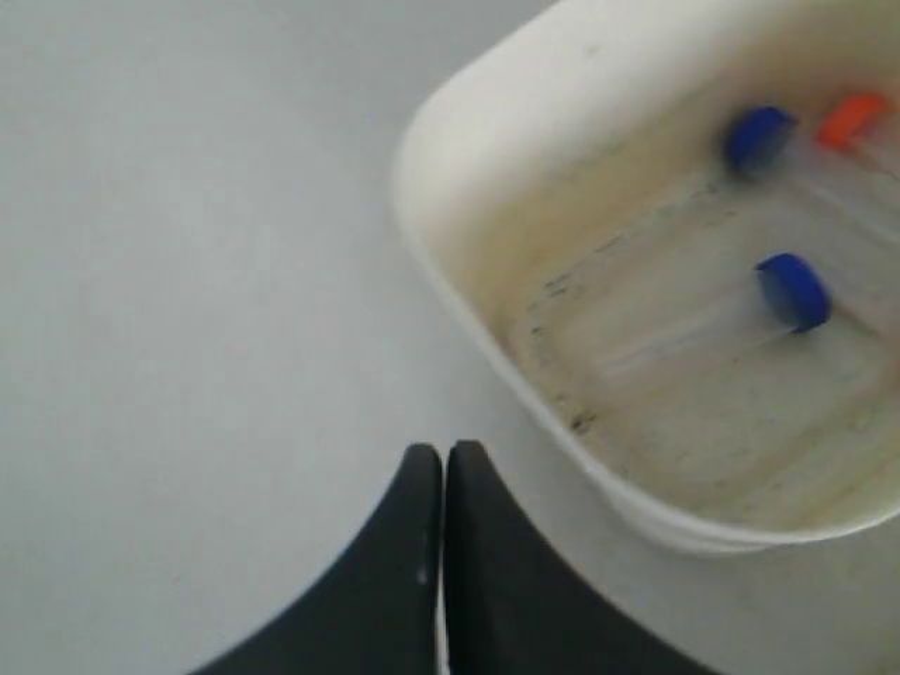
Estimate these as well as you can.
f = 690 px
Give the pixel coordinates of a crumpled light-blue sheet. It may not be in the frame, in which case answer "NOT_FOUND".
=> NOT_FOUND
check: width of the orange-red cap < 4.5 centimetres? (Y/N)
It may not be in the frame, in which case answer "NOT_FOUND".
=> Y
At which pixel can you see any capped tubes, and how far away, in cm? It may not be in the frame, in which case answer "NOT_FOUND".
=> column 791, row 291, 31.1 centimetres
